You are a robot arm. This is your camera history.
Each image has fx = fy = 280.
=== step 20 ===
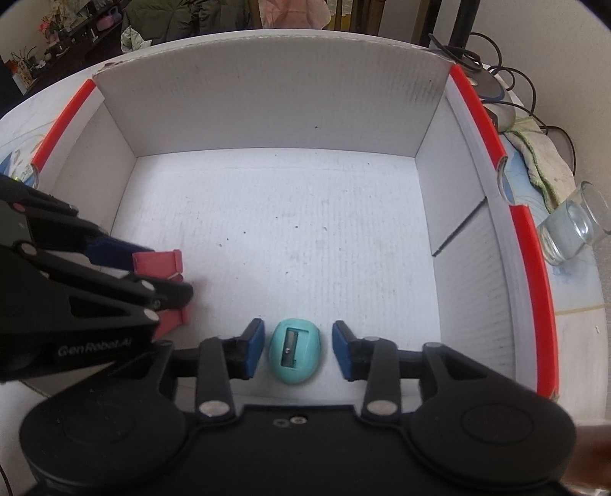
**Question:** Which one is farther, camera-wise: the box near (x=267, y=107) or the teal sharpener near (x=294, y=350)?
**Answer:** The box

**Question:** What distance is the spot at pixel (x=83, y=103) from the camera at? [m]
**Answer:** 0.15m

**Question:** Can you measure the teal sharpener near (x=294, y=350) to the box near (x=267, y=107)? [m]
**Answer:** 0.18m

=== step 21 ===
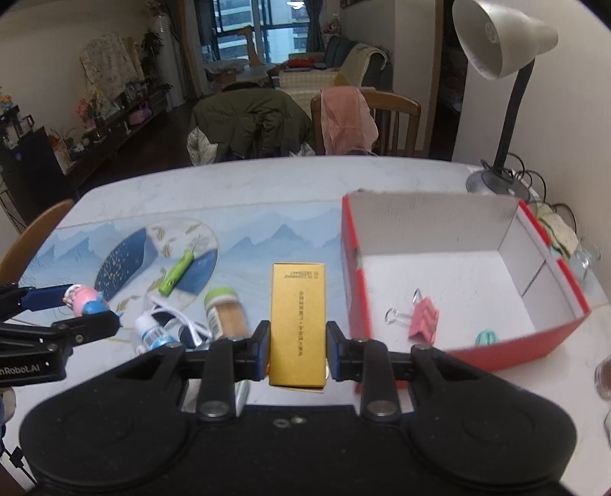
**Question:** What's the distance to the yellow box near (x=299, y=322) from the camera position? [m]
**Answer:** 0.14m

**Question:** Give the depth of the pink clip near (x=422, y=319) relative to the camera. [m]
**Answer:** 0.32m

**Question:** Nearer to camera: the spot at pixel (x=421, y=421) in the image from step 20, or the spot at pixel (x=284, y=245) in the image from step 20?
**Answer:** The spot at pixel (x=421, y=421) in the image from step 20

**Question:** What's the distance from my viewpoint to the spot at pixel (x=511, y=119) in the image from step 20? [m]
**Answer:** 0.27m

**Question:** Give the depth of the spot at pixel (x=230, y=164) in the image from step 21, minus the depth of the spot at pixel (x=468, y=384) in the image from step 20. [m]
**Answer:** 0.61m

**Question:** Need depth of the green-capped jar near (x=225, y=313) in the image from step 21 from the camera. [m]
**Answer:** 0.32m

